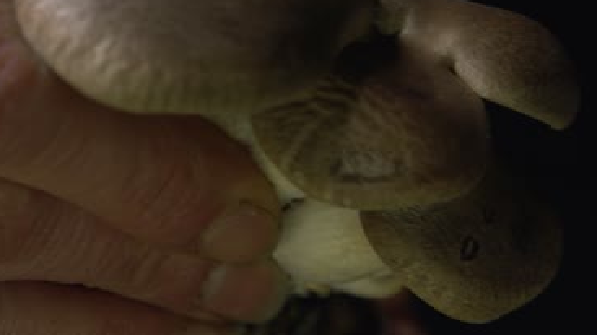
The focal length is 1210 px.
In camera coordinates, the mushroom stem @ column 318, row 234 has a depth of 17.5 cm.
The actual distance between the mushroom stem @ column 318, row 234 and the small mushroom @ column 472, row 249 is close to 2.4 cm.
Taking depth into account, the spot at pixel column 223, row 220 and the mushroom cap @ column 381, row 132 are 2.9 cm apart.
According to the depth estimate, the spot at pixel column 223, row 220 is 16.1 cm from the camera.
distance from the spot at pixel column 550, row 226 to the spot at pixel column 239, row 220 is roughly 4.6 cm
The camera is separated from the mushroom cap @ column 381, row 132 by 14.2 cm.
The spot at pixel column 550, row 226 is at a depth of 17.2 cm.
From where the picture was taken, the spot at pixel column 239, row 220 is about 16.1 cm away.
